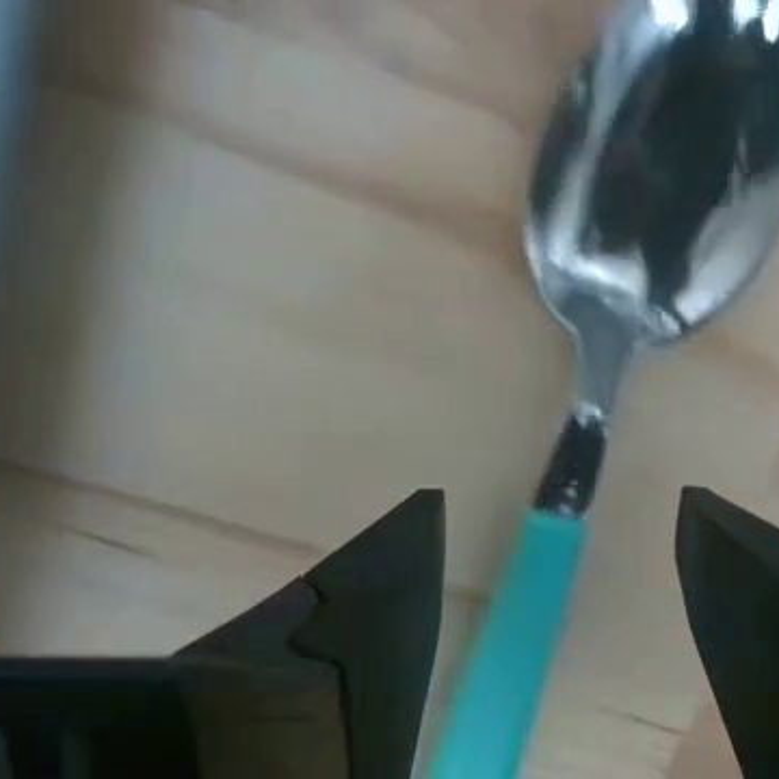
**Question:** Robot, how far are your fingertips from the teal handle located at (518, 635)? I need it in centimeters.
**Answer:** 3.6 cm.

